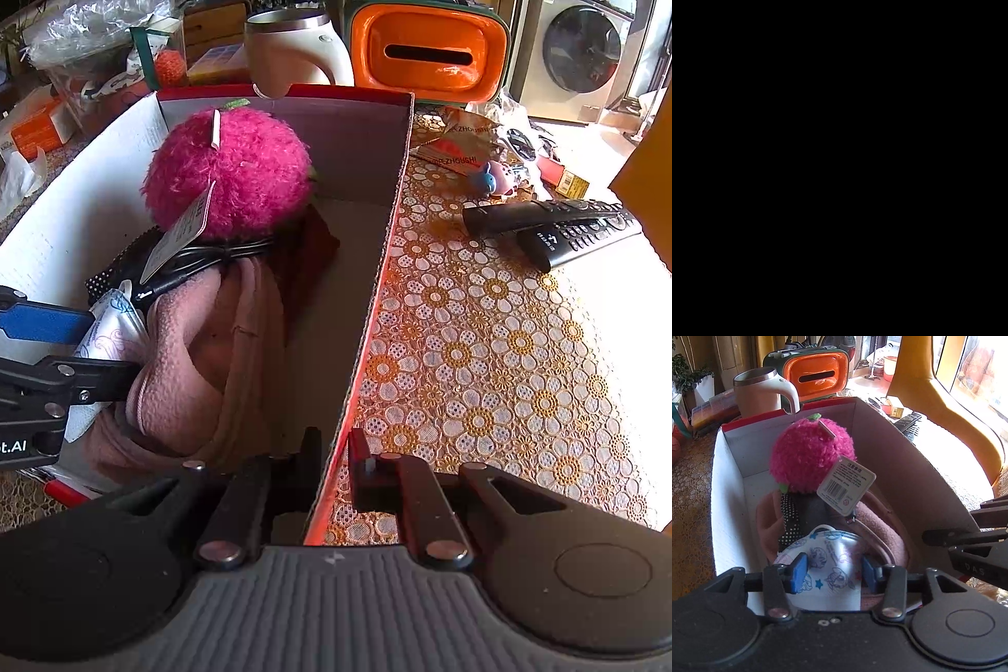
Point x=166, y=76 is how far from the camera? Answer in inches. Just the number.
16.1

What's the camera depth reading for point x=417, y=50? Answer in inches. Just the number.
13.3

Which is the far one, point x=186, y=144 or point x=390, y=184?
point x=390, y=184

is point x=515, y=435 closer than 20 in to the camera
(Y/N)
Y

